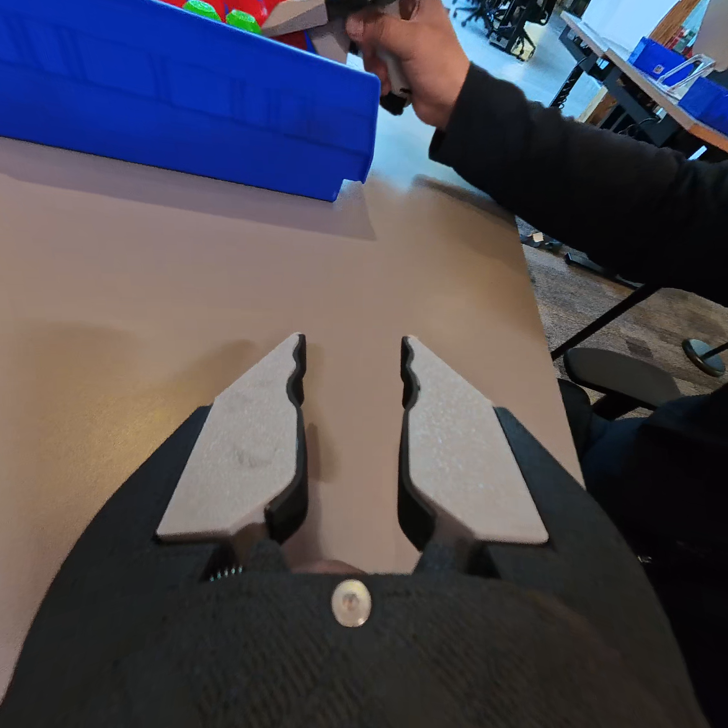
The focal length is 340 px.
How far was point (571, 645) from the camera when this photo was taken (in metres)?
0.046

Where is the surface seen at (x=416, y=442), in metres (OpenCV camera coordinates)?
(0.012, 0.019, 0.082)

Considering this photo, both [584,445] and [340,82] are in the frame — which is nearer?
[340,82]

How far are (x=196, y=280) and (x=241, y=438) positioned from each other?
0.176 metres

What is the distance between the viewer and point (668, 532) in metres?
0.318

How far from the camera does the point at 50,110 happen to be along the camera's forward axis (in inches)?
8.66

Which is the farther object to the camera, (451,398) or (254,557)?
(451,398)

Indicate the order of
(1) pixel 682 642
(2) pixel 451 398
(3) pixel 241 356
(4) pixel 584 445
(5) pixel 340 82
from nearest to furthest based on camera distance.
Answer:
(2) pixel 451 398
(3) pixel 241 356
(5) pixel 340 82
(1) pixel 682 642
(4) pixel 584 445

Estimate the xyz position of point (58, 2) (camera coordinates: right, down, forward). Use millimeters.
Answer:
(-163, -192, 177)

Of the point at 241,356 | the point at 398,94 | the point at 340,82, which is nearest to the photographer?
the point at 241,356

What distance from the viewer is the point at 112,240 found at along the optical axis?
0.705ft

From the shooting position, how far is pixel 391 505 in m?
0.181

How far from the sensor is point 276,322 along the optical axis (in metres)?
0.222

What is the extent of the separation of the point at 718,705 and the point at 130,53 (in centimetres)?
63.6

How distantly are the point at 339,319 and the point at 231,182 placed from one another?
16.0cm

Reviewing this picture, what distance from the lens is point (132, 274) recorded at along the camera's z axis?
206mm

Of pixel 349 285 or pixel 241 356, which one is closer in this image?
pixel 241 356

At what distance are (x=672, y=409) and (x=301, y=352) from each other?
0.436 m

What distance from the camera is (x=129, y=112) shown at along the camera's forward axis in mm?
228

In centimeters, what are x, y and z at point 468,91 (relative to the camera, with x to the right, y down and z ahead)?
(9.9, -26.2, 33.3)

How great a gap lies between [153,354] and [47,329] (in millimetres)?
52

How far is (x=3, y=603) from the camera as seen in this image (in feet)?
0.382

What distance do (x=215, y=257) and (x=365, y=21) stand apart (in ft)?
0.843
